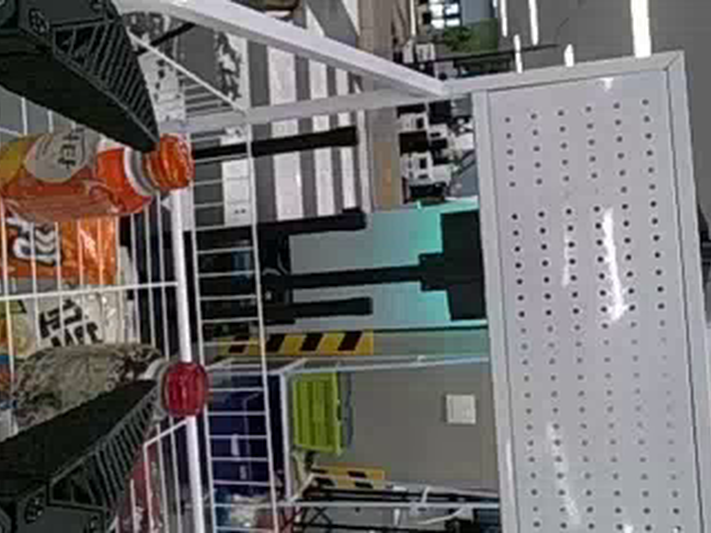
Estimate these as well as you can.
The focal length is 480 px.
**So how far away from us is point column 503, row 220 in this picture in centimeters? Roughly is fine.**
Roughly 48 cm

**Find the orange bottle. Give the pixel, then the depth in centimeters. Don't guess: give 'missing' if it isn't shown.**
column 87, row 178, 32 cm

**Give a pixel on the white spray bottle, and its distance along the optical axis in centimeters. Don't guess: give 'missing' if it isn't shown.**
missing

